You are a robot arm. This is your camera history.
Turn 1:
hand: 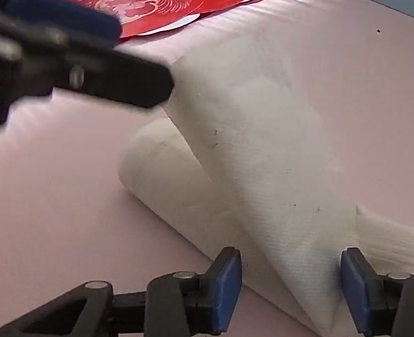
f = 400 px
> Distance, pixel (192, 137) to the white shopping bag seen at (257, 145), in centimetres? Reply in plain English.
Just about 2.1 centimetres.
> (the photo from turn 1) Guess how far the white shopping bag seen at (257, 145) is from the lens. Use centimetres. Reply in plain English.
It's roughly 12.5 centimetres from the lens.
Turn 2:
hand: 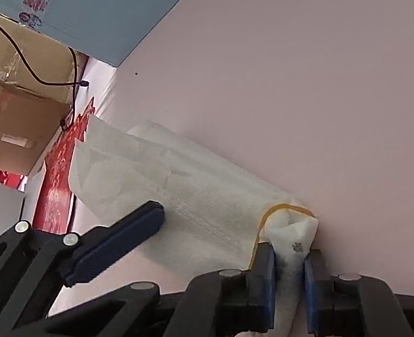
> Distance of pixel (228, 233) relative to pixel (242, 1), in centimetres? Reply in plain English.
My estimate is 19.5 centimetres.
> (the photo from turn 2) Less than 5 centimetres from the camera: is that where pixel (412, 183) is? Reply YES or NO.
NO.
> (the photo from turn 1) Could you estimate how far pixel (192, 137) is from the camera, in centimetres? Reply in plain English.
Roughly 13.1 centimetres.
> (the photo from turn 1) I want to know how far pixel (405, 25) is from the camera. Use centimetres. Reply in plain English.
I'd say 34.1 centimetres.
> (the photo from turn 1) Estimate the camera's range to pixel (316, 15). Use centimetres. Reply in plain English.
I'd say 36.4 centimetres.
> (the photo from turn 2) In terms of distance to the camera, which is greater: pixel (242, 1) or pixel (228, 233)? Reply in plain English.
Pixel (242, 1), I'd say.
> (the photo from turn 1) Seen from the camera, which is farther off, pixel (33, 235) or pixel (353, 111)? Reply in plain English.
That would be pixel (353, 111).
